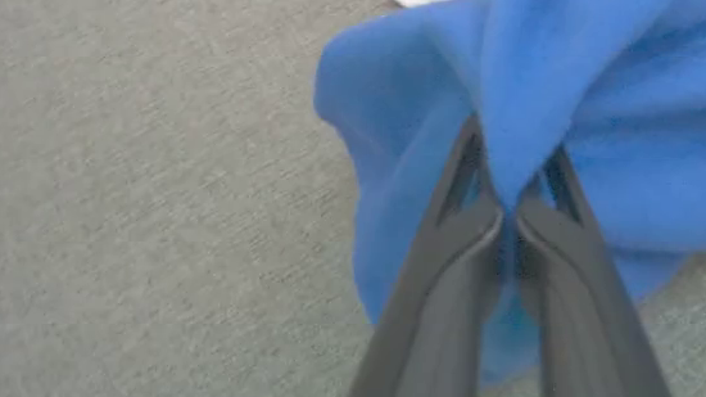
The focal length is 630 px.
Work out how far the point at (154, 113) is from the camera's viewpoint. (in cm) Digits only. 22.8
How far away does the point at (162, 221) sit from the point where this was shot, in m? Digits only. 0.213
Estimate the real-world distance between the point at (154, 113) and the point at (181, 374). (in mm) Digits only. 85
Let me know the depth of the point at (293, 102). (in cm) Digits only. 21.9
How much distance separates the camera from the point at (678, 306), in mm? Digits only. 198
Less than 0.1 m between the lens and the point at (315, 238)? no
